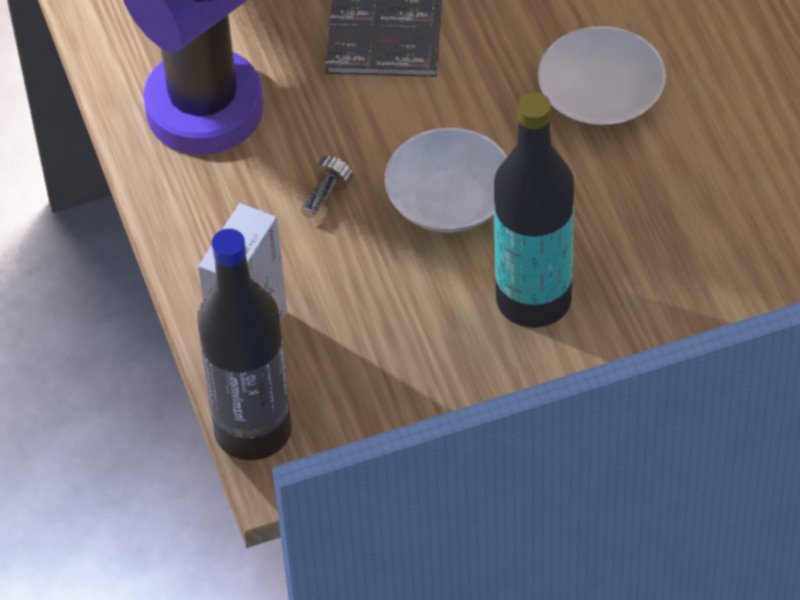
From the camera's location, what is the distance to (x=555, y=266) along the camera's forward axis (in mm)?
3005

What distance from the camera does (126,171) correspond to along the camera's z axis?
10.537 feet

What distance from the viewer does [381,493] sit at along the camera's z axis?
253.6 cm

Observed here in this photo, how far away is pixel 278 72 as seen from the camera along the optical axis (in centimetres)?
328.3

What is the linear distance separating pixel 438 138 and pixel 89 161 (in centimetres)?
86.3

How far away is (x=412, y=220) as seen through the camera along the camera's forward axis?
3.12 m

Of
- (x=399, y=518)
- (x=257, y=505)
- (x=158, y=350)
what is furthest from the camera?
(x=158, y=350)

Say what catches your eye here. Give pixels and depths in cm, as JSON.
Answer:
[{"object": "bowl", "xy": [601, 75], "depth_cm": 326.0}]

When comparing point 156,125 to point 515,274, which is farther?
point 156,125

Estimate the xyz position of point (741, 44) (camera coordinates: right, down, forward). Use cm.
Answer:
(36.0, -27.0, 328.3)

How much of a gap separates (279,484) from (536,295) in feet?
2.03

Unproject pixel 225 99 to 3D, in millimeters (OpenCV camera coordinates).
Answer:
(-179, -206, 3201)

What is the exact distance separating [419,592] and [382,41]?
80.3 cm

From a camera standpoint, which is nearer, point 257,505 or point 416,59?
point 257,505

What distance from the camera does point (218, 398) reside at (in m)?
2.93

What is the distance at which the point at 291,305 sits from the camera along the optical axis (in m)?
3.10

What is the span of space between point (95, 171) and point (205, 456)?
428 millimetres

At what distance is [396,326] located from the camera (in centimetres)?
308.5
